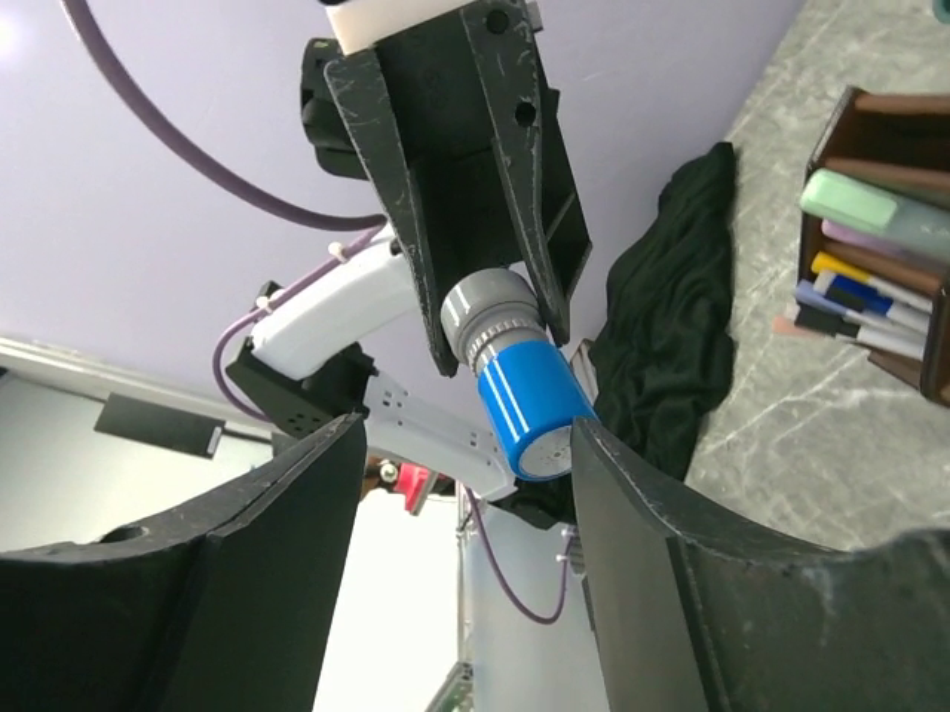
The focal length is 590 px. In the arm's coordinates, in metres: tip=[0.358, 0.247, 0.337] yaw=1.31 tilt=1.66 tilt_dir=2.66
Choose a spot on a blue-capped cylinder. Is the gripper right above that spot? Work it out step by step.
Blue-capped cylinder: at (532, 396)
Going straight down, the gripper lands at: (518, 441)
Gap right in the picture ≈ 0.008 m
Gap up in the picture ≈ 0.009 m
Picture right, in the arm's axes = (cos(yaw), sin(yaw)) = (cos(1.31), sin(1.31)) = (0.258, 0.966)
Picture up, in the arm's axes = (-sin(yaw), cos(yaw)) = (-0.966, 0.258)
Move = gap right × picture right + gap up × picture up = 0.008 × (0.258, 0.966) + 0.009 × (-0.966, 0.258) = (-0.007, 0.010) m
Target = tip + move = (0.358, 0.247) + (-0.007, 0.010) = (0.351, 0.257) m
Length of the move = √((-0.007)² + 0.010²) = 0.012 m
Lined up (within 0.02 m)? 0.012 < 0.02, so yes
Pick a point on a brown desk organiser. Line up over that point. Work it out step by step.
Brown desk organiser: at (882, 140)
Going straight down, the gripper lands at: (518, 441)
Gap right in the picture ≈ 0.095 m
Gap up in the picture ≈ 0.222 m
Picture right, in the arm's axes = (cos(yaw), sin(yaw)) = (cos(1.31), sin(1.31)) = (0.258, 0.966)
Picture up, in the arm's axes = (-sin(yaw), cos(yaw)) = (-0.966, 0.258)
Move = gap right × picture right + gap up × picture up = 0.095 × (0.258, 0.966) + 0.222 × (-0.966, 0.258) = (-0.190, 0.149) m
Target = tip + move = (0.358, 0.247) + (-0.190, 0.149) = (0.168, 0.396) m
Length of the move = √((-0.190)² + 0.149²) = 0.241 m
Lined up before moving (within 0.02 m)? 0.241 ≥ 0.02, so no
